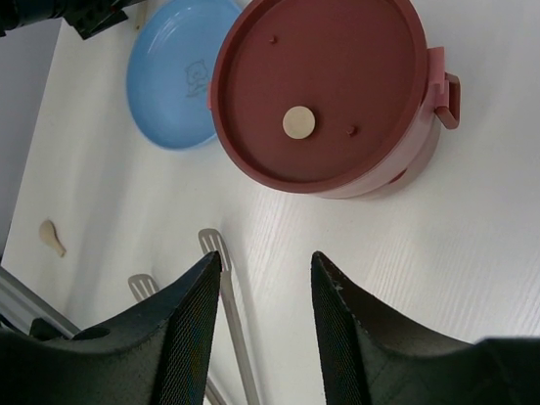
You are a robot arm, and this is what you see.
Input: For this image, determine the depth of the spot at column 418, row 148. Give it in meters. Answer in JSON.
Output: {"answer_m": 0.260}
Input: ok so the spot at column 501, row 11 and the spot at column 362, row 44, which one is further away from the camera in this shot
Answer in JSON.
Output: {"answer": "spot at column 501, row 11"}
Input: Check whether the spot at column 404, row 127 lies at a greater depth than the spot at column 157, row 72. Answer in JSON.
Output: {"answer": false}
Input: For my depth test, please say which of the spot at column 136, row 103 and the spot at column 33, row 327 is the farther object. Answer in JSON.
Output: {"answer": "spot at column 33, row 327"}
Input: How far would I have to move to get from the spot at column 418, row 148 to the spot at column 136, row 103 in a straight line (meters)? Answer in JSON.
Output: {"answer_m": 0.391}
